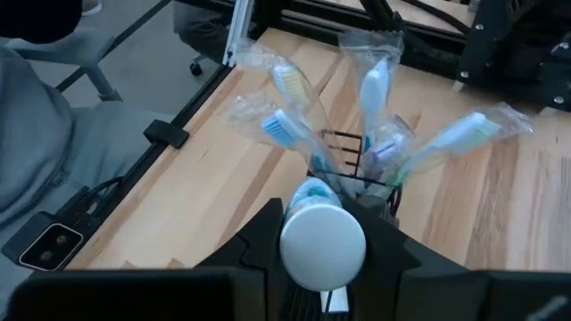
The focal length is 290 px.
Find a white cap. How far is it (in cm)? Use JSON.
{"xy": [322, 239], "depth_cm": 7.4}
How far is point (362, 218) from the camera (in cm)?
8.5
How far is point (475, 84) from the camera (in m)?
0.371
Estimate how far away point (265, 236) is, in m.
0.074
